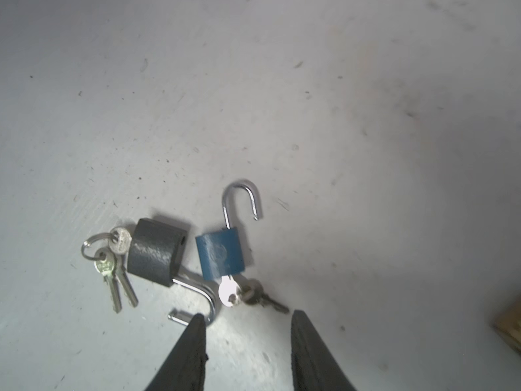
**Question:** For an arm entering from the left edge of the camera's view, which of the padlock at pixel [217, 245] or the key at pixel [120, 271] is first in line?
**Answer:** the key

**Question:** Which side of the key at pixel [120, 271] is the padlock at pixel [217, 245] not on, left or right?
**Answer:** left

